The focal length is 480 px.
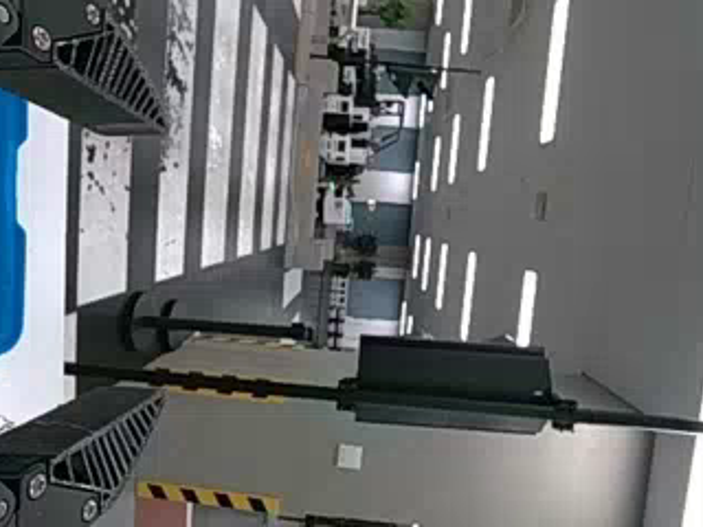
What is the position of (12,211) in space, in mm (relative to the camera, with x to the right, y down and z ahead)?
(-321, -49, 436)

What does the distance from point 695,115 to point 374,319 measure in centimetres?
1074.7

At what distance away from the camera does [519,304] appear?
4653mm

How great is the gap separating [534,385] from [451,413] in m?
0.32

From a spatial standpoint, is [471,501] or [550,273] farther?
[550,273]

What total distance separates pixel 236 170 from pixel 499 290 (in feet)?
10.27

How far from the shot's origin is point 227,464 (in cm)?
252.7

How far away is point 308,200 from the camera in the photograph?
7347 millimetres

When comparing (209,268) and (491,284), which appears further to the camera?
(491,284)

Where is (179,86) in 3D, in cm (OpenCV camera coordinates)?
(-99.7, -102.3, 269.9)

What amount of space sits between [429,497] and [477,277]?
4202mm

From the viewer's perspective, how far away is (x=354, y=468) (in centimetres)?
250.8

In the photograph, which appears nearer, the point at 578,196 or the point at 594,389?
the point at 594,389

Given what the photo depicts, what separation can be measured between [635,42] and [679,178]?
3.625ft

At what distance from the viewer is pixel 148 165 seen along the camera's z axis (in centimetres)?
243.2

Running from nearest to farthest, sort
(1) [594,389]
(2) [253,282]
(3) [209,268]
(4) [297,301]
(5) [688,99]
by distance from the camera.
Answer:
(5) [688,99]
(1) [594,389]
(3) [209,268]
(2) [253,282]
(4) [297,301]

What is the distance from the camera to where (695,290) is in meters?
2.23

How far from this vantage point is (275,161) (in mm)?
5655

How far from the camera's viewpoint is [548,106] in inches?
171.12

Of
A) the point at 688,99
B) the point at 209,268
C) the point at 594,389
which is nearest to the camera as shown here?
the point at 688,99

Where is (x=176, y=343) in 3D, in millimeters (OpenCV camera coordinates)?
(-1118, 513, 3002)

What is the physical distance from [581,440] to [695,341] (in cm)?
72.0

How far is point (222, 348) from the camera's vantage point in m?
3.03
